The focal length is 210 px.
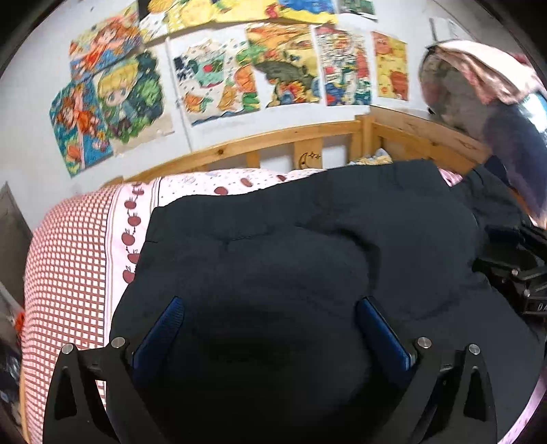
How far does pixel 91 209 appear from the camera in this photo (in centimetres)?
20.1

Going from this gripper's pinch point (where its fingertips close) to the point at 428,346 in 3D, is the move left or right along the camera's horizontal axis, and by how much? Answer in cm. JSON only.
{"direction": "right", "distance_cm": 6.3}

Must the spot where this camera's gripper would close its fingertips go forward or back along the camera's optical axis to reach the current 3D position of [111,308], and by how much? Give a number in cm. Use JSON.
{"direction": "forward", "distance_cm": 2.9}

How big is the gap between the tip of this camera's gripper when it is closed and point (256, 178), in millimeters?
222

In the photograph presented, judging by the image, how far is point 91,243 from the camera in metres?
0.181

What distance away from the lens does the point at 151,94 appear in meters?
0.508

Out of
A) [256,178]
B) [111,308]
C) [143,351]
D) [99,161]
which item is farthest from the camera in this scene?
[99,161]

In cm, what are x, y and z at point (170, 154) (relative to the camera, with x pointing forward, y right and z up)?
(65.7, -35.8, 29.8)

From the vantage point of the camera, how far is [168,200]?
0.246m

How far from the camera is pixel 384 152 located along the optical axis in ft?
2.324

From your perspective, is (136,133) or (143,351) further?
(136,133)

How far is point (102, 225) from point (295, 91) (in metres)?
0.763

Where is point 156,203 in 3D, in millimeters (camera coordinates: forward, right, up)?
(239, -146, 44)

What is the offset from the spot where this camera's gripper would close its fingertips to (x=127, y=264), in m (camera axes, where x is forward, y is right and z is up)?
(0.064, -0.159, 0.005)

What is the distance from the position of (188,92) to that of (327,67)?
0.537m

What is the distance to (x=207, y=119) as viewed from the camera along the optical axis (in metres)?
0.630

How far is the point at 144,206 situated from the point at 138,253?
0.063 m

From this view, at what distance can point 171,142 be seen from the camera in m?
0.635

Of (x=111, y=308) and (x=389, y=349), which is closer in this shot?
(x=389, y=349)

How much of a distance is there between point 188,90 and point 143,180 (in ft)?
1.149

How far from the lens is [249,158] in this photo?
71.1cm

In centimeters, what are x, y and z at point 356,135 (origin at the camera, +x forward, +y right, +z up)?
(76.0, 36.1, 42.8)

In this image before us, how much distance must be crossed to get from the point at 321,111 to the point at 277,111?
0.187 meters

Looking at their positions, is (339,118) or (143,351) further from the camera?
(339,118)

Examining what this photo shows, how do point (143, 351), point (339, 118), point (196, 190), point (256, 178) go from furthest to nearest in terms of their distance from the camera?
point (339, 118)
point (256, 178)
point (196, 190)
point (143, 351)

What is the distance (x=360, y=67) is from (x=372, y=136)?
33.3 cm

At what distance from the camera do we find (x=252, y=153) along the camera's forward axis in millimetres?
703
